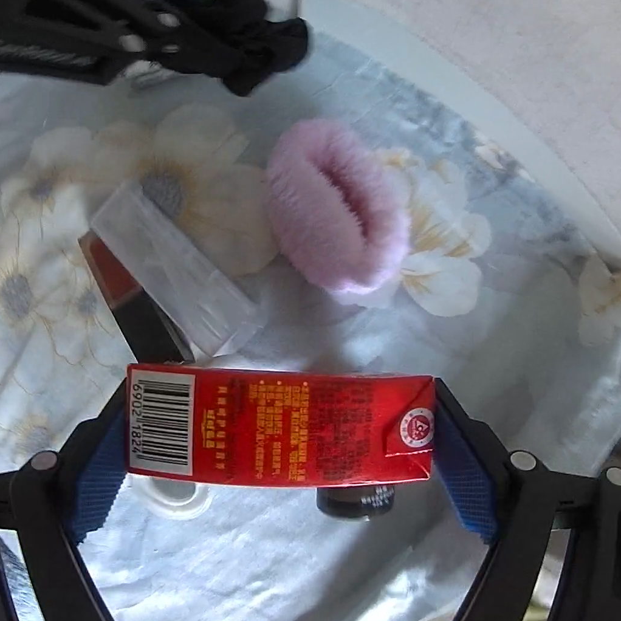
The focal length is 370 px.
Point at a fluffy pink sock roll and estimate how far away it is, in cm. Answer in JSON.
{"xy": [335, 209], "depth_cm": 13.0}
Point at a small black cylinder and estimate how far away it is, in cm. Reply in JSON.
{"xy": [356, 500], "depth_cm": 11.6}
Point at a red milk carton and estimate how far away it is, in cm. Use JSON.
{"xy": [281, 425], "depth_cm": 8.6}
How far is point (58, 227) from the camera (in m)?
0.18
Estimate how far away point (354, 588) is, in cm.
13.5
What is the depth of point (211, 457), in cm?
8.4
